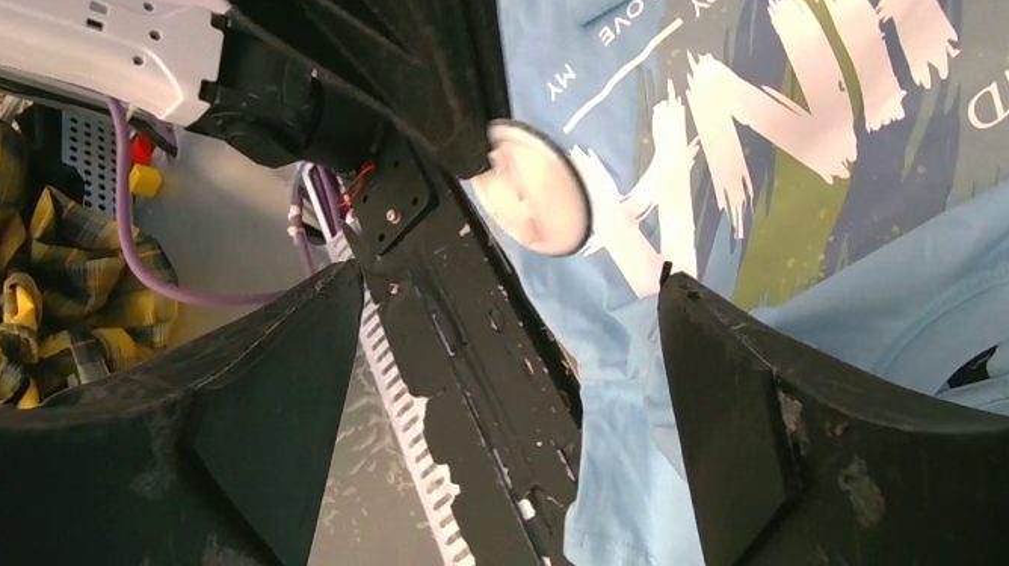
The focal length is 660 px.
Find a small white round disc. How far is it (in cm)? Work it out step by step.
Position in the image: (532, 192)
Endpoints: (491, 150), (584, 243)
Apparent span = sqrt((584 - 491)**2 + (243 - 150)**2) = 132 px
Physical span ~ 3.5 cm
Depth = focal length * physical span / apparent span = 660 * 3.5 / 132 = 17.5 cm
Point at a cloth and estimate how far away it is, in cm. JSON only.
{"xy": [24, 316], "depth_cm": 57.2}
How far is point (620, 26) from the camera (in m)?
0.40
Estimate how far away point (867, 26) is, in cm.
30.9
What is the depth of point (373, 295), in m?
0.48
